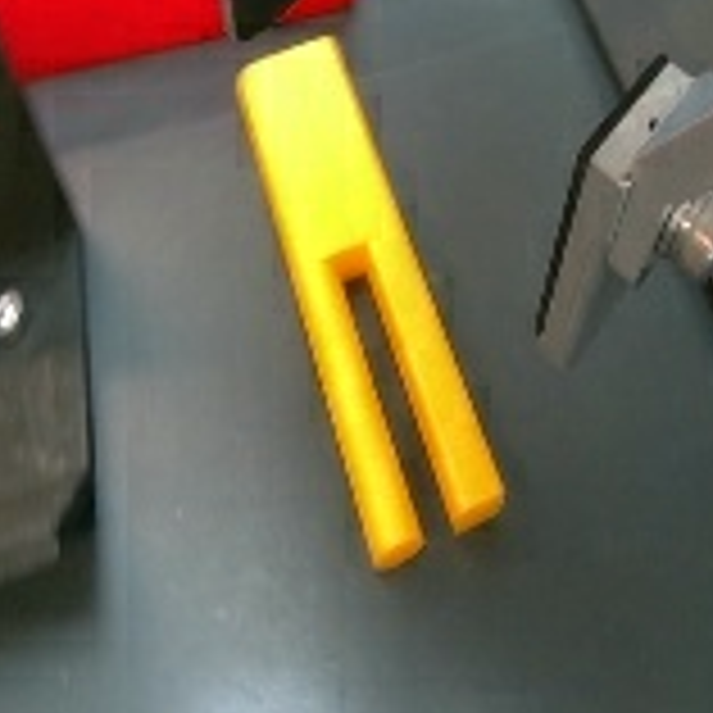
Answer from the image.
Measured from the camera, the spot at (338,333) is 0.223 meters away.
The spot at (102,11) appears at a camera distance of 0.271 meters.
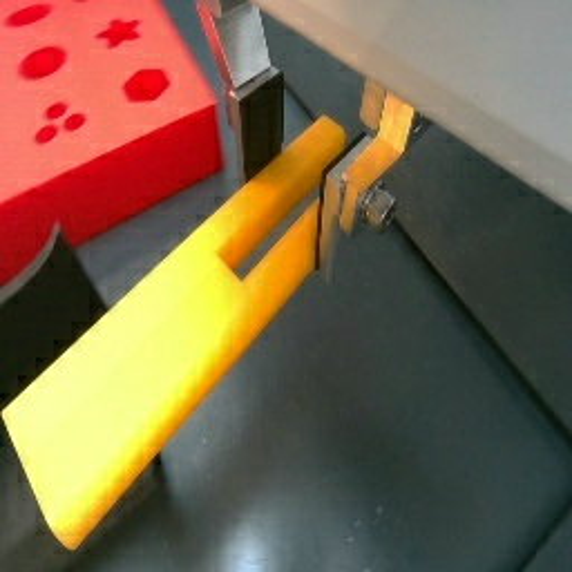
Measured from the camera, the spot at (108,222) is 0.272 meters away.
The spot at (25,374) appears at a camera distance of 0.215 meters.
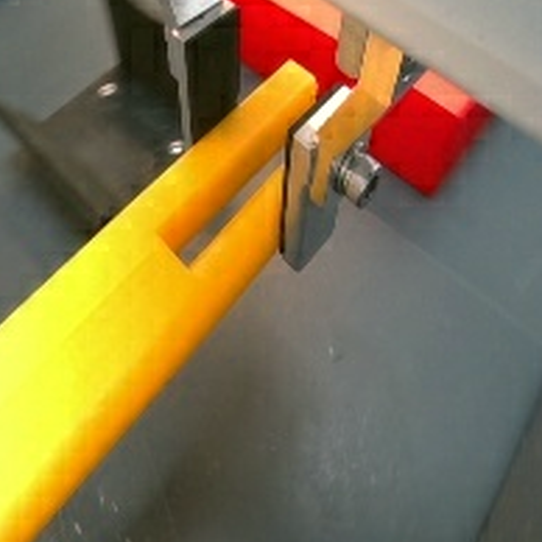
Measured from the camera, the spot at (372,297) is 0.251 meters away.
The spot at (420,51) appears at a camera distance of 0.070 meters.
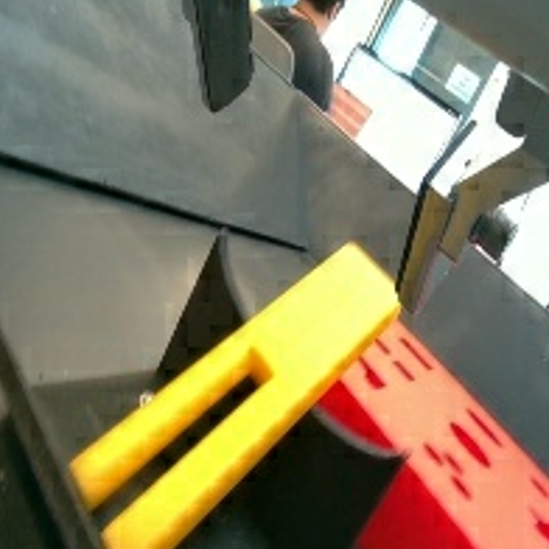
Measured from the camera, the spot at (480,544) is 0.216 meters away.
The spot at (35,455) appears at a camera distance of 0.128 meters.
